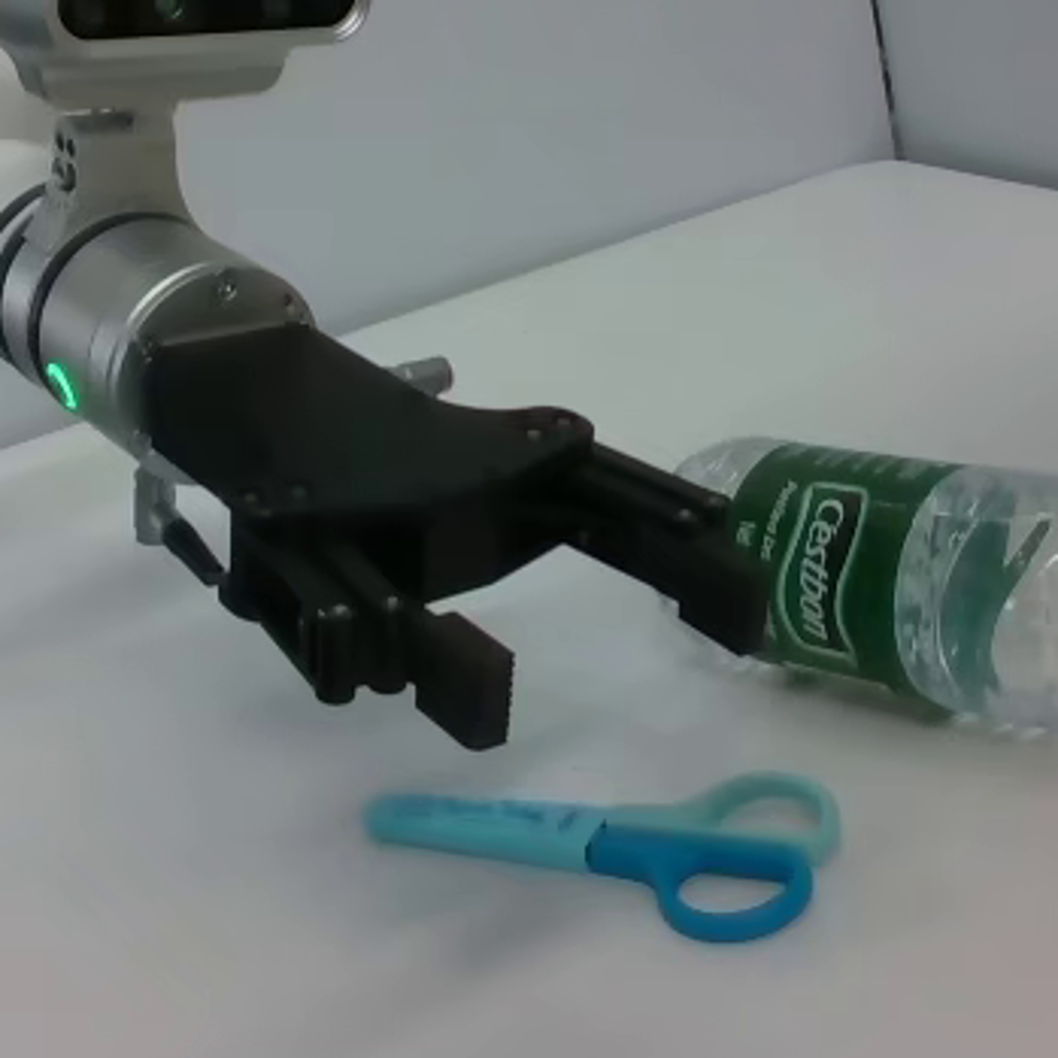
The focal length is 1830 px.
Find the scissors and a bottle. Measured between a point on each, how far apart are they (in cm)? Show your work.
Scissors: at (629, 841), depth: about 42.9 cm
Bottle: at (977, 580), depth: about 42.7 cm
Difference in the image plane: about 10.1 cm
Depth difference = 42.9 - 42.7 = 0.2 cm
Distance = sqrt(difference in the image plane^2 + depth difference^2) = sqrt(10.1^2 + 0.2^2) = 10.1 cm
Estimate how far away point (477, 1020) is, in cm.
39.3
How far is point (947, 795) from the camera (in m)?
0.430
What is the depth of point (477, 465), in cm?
37.9
